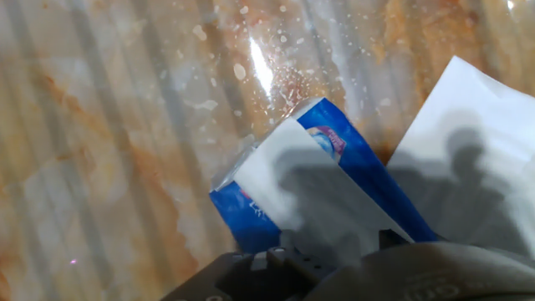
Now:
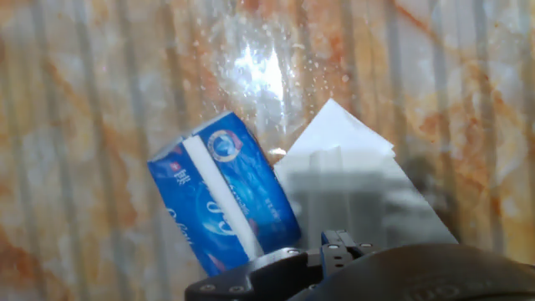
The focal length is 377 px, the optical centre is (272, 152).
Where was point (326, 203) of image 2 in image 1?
[467, 209]
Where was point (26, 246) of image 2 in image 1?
out of view
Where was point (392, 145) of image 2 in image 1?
out of view
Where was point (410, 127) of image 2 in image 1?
out of view
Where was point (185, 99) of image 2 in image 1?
[240, 91]
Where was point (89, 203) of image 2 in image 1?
[129, 259]
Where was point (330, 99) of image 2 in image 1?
[454, 56]
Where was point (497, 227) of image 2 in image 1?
out of view
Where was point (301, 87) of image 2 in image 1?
[406, 46]
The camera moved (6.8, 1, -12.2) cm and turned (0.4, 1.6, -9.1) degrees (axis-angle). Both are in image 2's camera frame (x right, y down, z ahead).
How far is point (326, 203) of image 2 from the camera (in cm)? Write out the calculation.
Same point in image 1: (467, 209)
Lens distortion: small
Corrected for the turn = (467, 209) rotated by (-0.4, -1.6, 9.1) degrees = (443, 240)
Shift in x = 443 - 326 = 117 px
Pixels from centre = 443 - 272 = 171 px
Depth = (focal length * move right - pixels from centre * move ahead) / shift = (377 * 6.8 - 171 * (-12.2)) / 117 = (2563.6 - (-2086.2)) / 117 = 4649.8 / 117 = 39.7 cm
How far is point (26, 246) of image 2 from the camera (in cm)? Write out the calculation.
Same point in image 1: out of view, so can't triangulate
Depth by eye ≈ 41.3 cm
